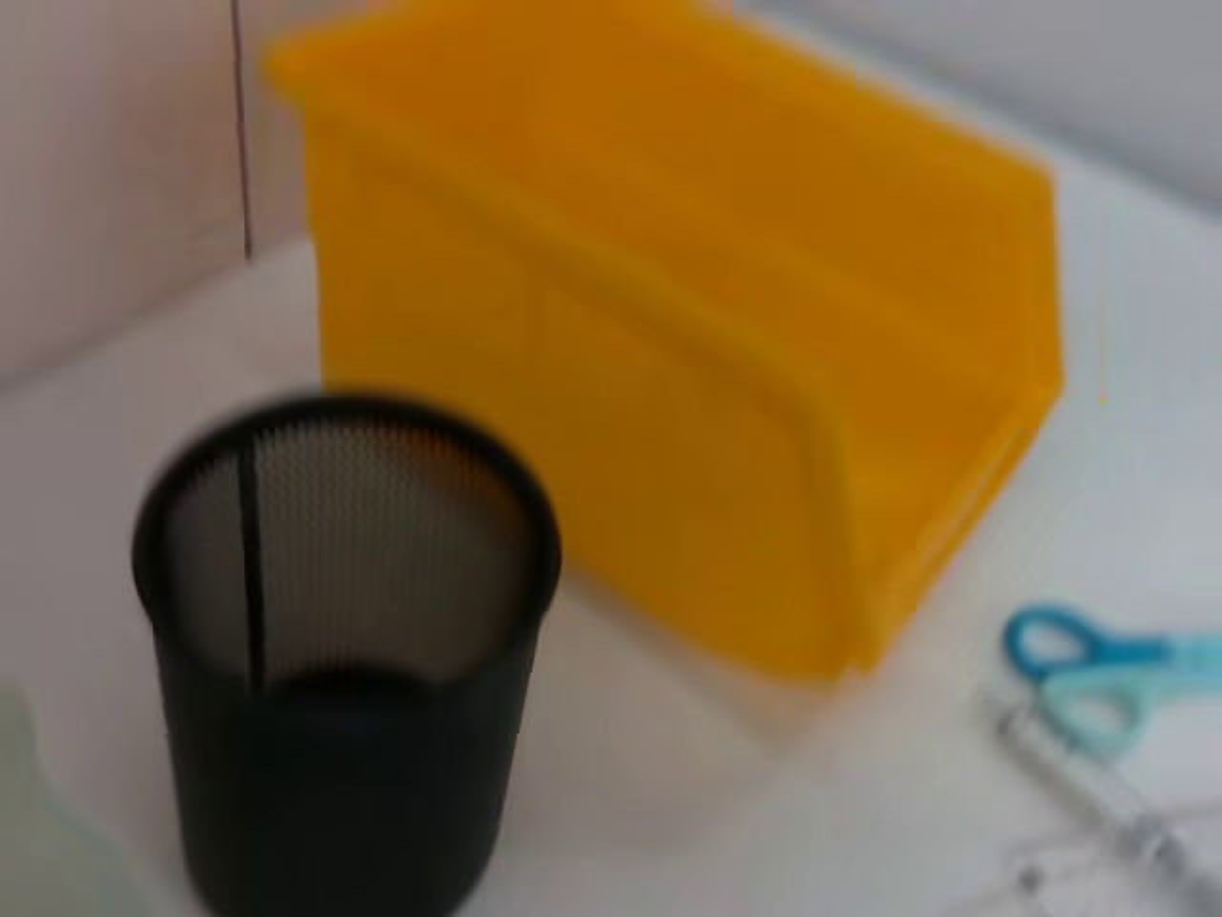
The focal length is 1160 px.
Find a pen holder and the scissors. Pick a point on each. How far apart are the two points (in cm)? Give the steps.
Pen holder: pixel (346, 558), depth ≈ 28.9 cm
Scissors: pixel (1131, 673), depth ≈ 37.3 cm
Offset in the image plane ≈ 23.6 cm
Depth offset = 37.3 − 28.9 = 8.4 cm
Total distance = √(offset in the image plane² + depth offset²) = √(23.6² + 8.4²) = 25.1 cm
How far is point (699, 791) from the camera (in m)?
0.324
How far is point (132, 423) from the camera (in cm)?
38.4
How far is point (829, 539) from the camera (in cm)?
28.5
